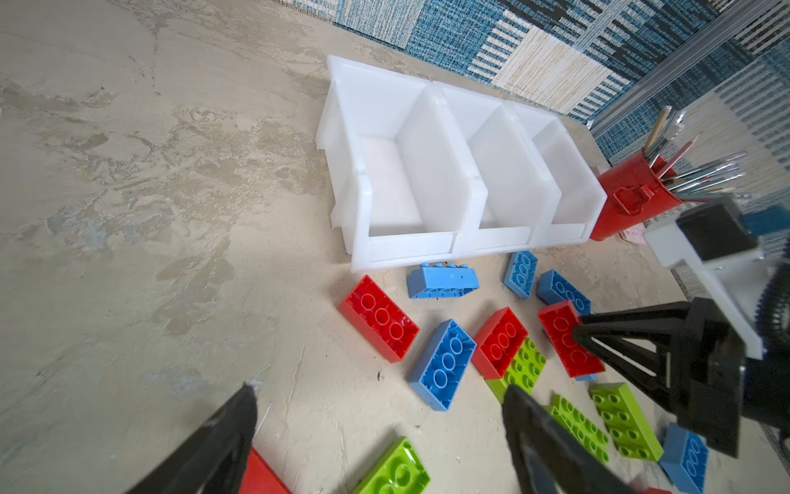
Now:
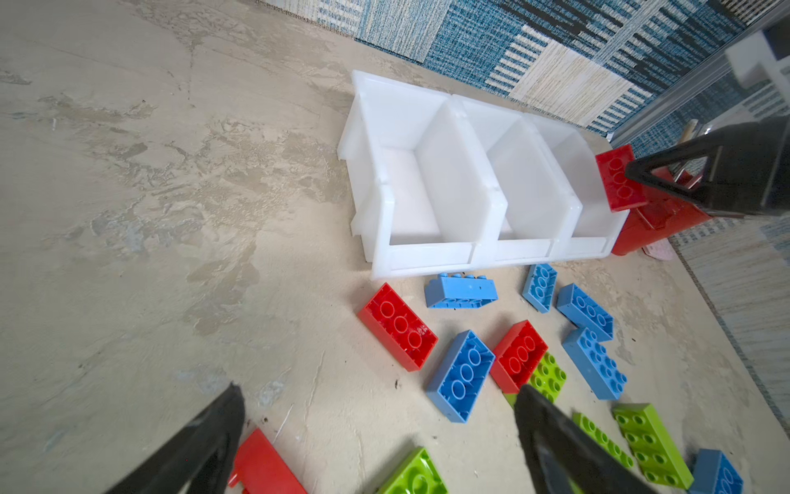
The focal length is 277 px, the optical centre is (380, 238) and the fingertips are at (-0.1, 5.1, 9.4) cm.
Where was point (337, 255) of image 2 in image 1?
[316, 248]
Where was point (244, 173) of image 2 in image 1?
[216, 164]
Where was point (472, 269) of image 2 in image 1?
[453, 259]
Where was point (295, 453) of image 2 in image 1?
[275, 450]
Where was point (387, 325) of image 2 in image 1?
[368, 317]
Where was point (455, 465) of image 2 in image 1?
[438, 453]
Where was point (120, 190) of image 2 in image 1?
[78, 185]
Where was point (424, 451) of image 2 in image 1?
[407, 441]
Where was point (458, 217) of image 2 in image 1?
[439, 207]
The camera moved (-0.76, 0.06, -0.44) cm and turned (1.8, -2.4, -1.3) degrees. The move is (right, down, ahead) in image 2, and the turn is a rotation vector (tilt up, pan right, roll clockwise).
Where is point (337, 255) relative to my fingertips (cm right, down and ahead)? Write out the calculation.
Same point in image 1: (316, 248)
Lens distortion: small
With the camera's turn undone = (316, 248) rotated by (-1.8, 2.4, 1.3) degrees = (328, 255)
Shift in x = 328 - 337 = -9 px, too small to triangulate
Depth ≈ 26.0 cm
Right of the camera ≈ -4.0 cm
Down from the camera ≈ 1.4 cm
From the fingertips = (right, down, depth) - fingertips = (-4.0, 1.4, 26.0) - (-0.1, 5.1, 9.4) = (-3.9, -3.7, 16.6) cm
If I closed now, would that point be between the fingertips? no
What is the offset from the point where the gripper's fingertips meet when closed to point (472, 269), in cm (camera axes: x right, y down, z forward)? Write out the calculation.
Same point in image 1: (453, 259)
Lens distortion: small
With the camera's turn undone = (453, 259) rotated by (-1.8, 2.4, 1.3) degrees = (465, 270)
Shift in x = 465 - 472 = -7 px, too small to triangulate
Depth ≈ 27.7 cm
Right of the camera ≈ 9.2 cm
Down from the camera ≈ 2.9 cm
From the fingertips = (right, down, depth) - fingertips = (9.2, 2.9, 27.7) - (-0.1, 5.1, 9.4) = (9.3, -2.2, 18.3) cm
If I closed now, would that point be between the fingertips? no
